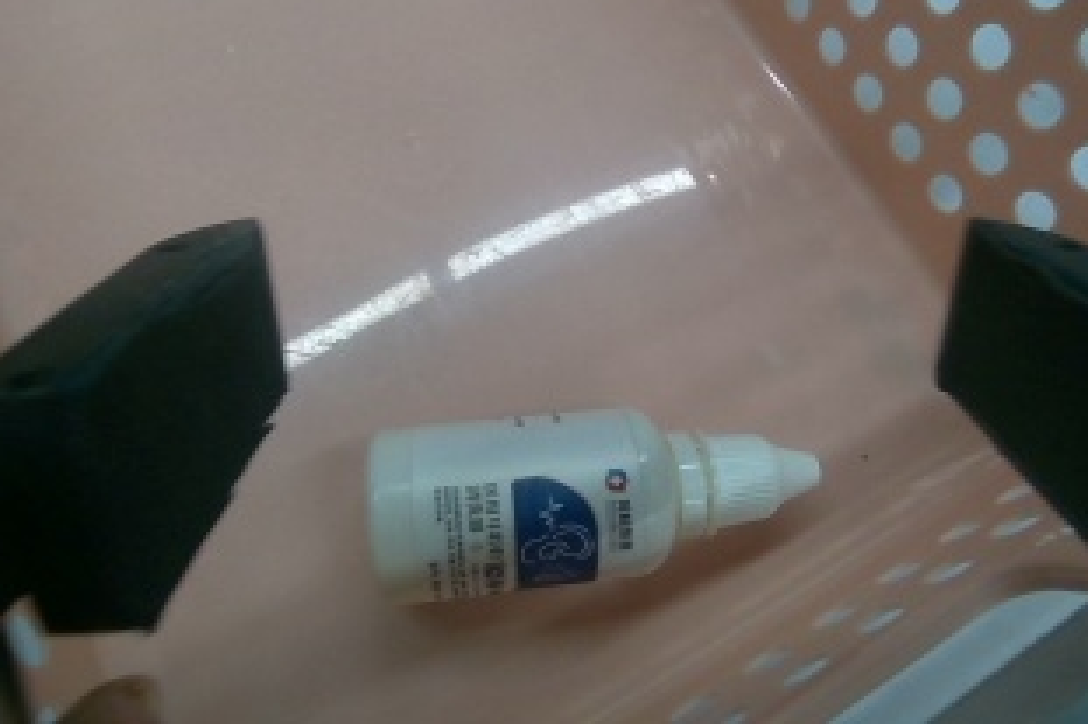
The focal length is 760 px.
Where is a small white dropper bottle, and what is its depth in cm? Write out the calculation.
Location: (568, 505)
Edges: (369, 519), (815, 480)
Size in pixels = sqrt((815 - 369)**2 + (519 - 480)**2) = 448 px
True size ~ 8.2 cm
Distance = focal length * true size / size in pixels = 760 * 8.2 / 448 = 13.9 cm
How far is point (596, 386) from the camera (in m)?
0.167
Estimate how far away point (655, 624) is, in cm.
14.9
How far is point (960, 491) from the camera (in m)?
0.161
